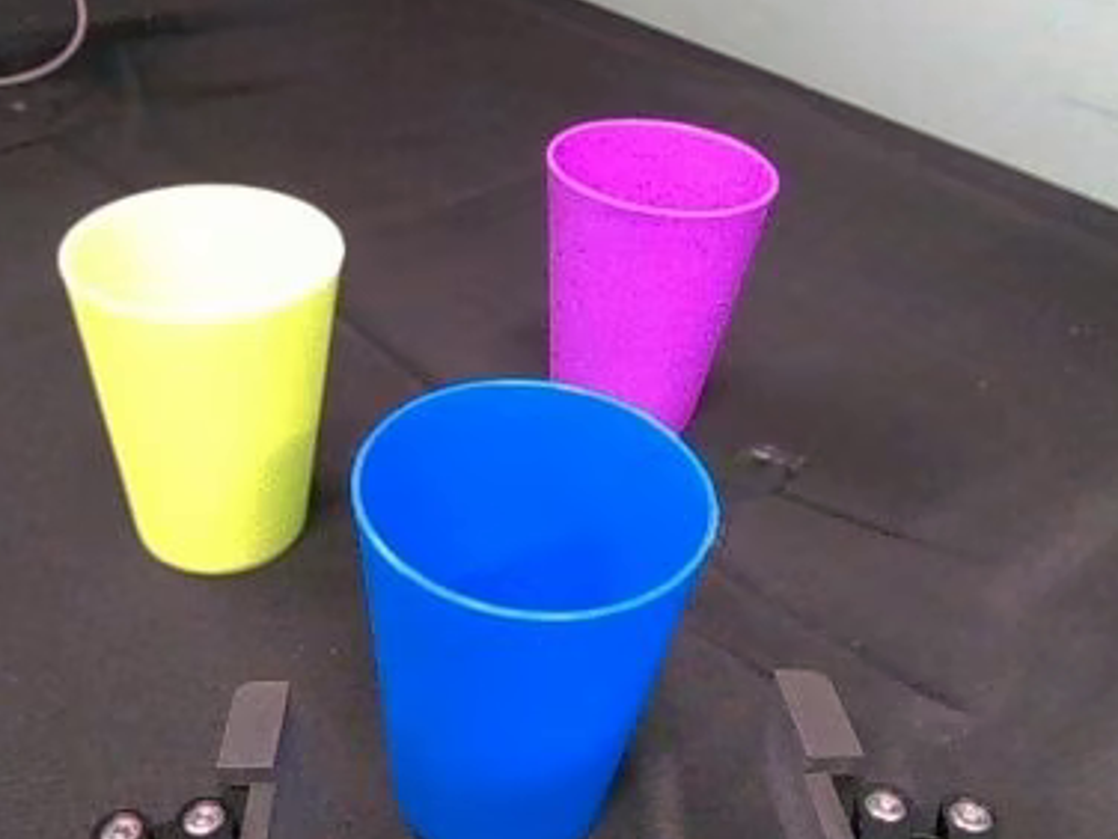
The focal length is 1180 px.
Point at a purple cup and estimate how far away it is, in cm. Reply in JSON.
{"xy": [655, 257], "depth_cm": 30.0}
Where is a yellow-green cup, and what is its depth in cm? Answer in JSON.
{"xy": [203, 373], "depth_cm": 24.8}
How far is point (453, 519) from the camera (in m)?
0.239
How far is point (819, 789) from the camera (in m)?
0.157
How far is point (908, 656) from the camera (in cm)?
28.5
